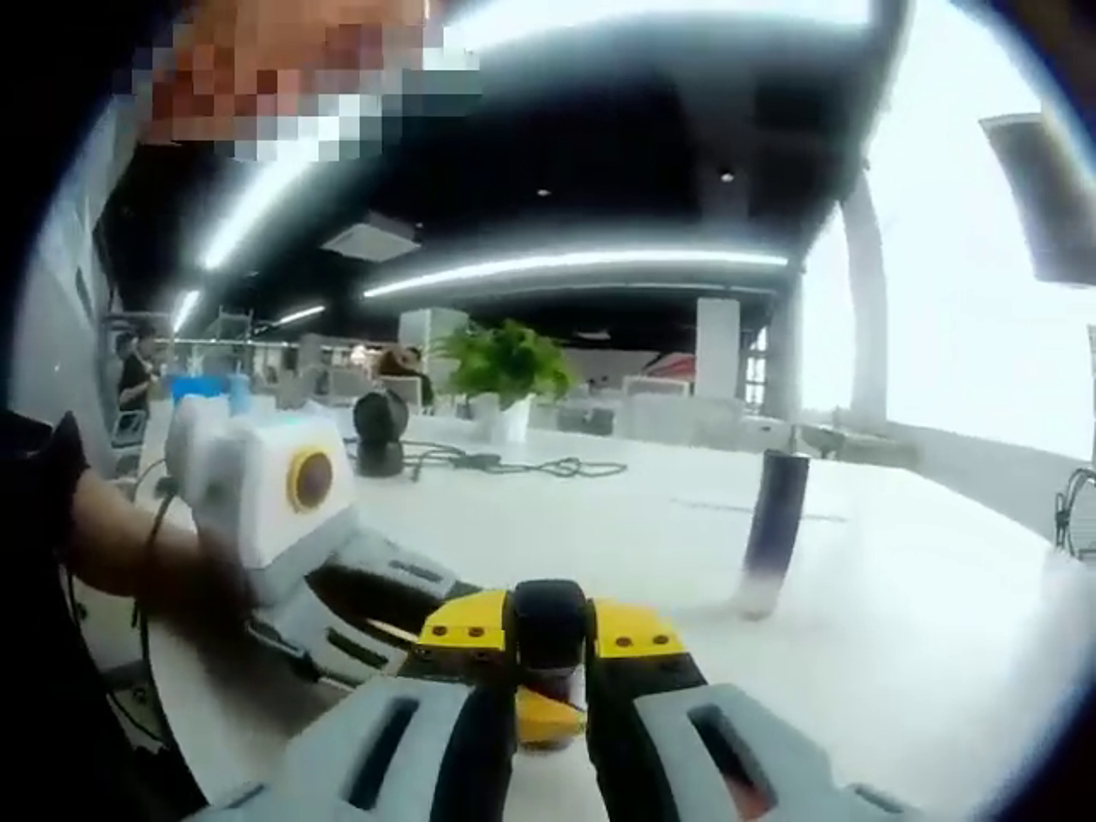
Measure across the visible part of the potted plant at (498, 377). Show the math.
Physical size ≈ 26.3 cm
Edges: (468, 398), (554, 341)
Size in the image = √((554 − 468)² + (398 − 341)²) = 103 px
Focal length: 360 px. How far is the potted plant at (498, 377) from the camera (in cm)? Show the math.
Distance = focal length × physical size / size in the image = 360 × 26.3 / 103 = 91.9 cm
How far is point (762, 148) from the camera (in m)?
1.73
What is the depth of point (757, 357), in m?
4.57
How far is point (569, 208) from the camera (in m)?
3.02
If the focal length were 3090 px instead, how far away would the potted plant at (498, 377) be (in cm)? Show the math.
Distance = focal length × physical size / size in the image = 3090 × 26.3 / 103 = 789.0 cm
